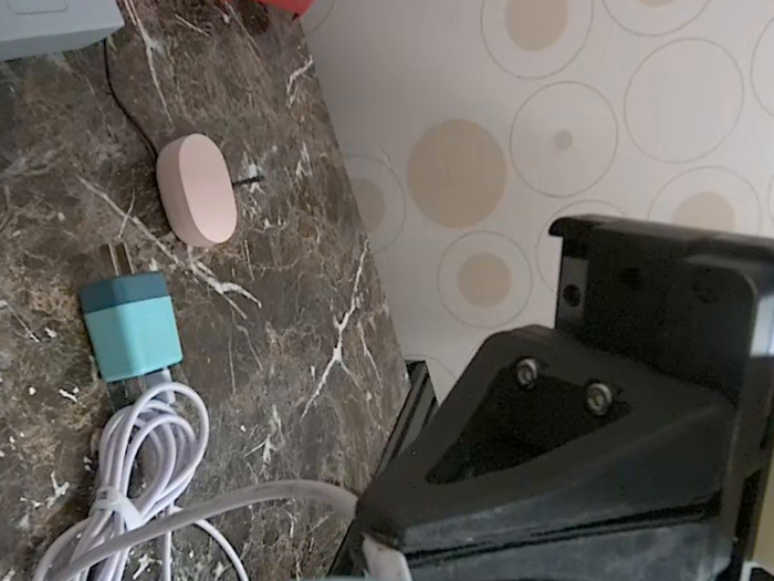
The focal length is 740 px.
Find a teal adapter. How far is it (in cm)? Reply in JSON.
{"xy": [131, 319], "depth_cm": 35.0}
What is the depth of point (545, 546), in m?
0.157
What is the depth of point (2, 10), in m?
0.300
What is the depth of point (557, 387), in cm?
18.2
